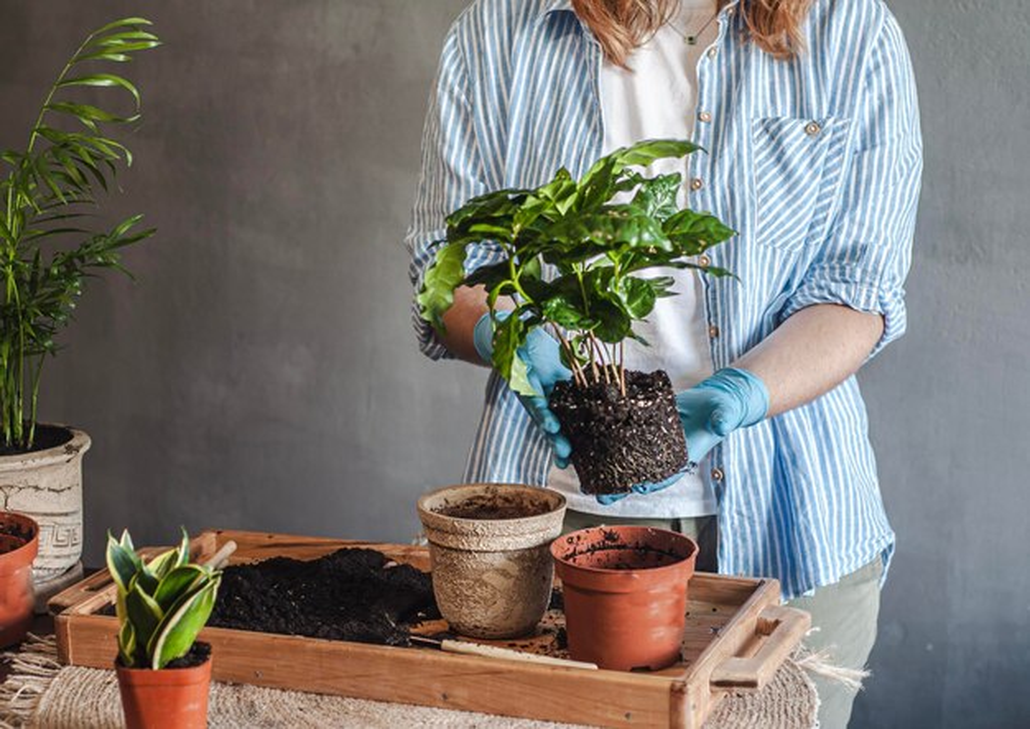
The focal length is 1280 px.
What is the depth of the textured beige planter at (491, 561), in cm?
135.8
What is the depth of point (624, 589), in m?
1.26
